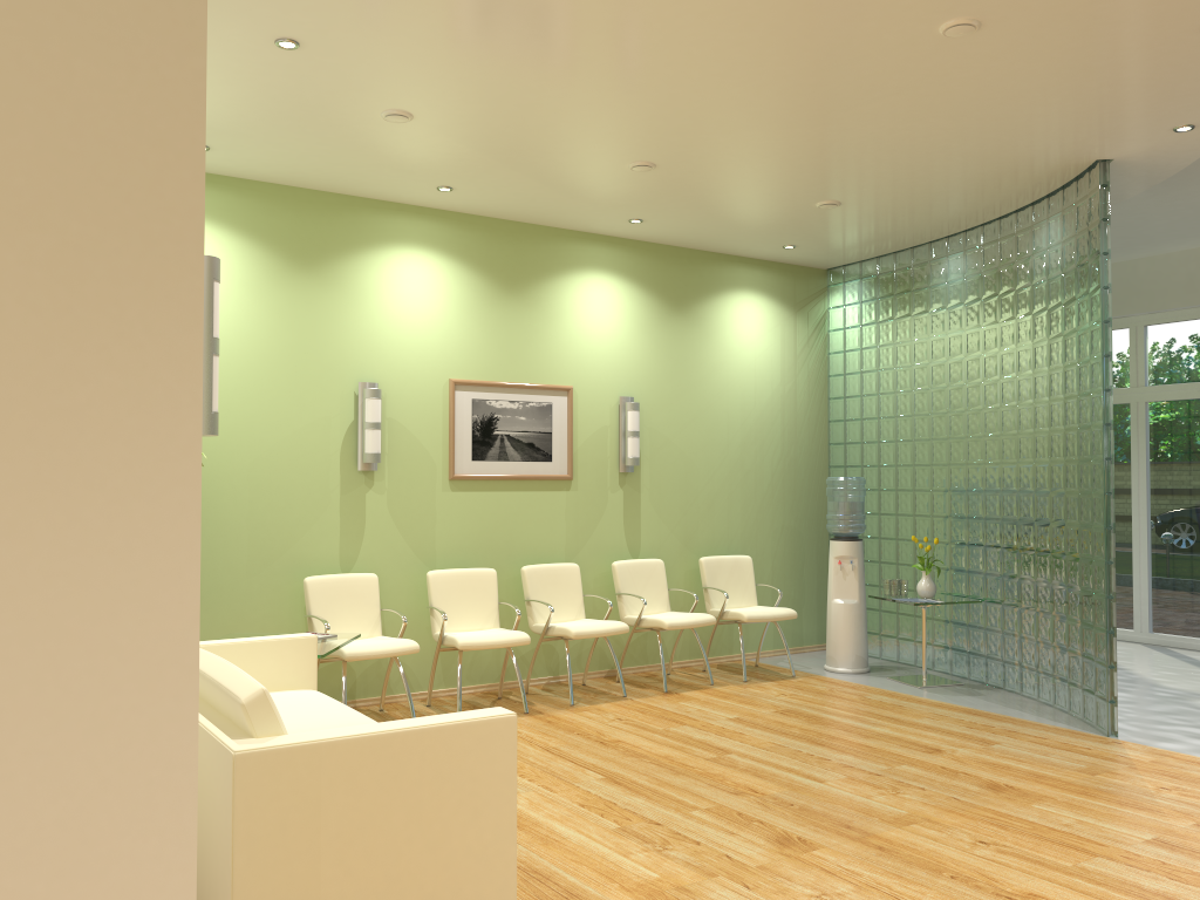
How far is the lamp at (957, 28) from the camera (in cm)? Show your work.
Endpoints: (939, 30), (980, 25)
Physical span: about 17.2 cm
Span in the image = sqrt((980 - 939)^2 + (30 - 25)^2) = 41 px
Focal length: about 1040 px
Distance from the camera = focal length * physical span / span in the image = 1040 * 17.2 / 41 = 436.3 cm
